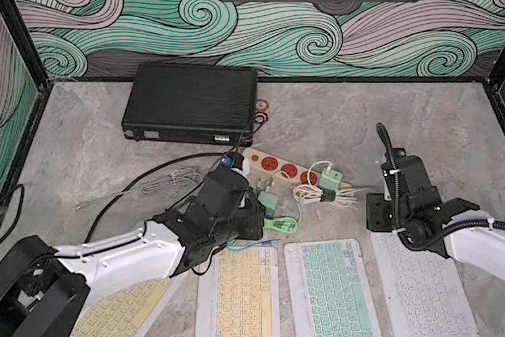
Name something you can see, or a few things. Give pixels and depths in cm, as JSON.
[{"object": "green wireless keyboard", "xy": [340, 333], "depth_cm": 83.2}, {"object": "cream white charging cable", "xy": [356, 176], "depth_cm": 104.3}]
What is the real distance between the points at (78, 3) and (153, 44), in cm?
20.5
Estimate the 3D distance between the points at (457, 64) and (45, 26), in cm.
104.9
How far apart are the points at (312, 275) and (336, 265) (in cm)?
5.1
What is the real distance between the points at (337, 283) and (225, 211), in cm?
32.5
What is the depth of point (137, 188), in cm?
102.4
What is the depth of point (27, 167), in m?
1.070
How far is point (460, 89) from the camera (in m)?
1.218
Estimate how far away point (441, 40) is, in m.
1.191
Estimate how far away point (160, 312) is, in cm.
85.8
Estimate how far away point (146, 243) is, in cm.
58.5
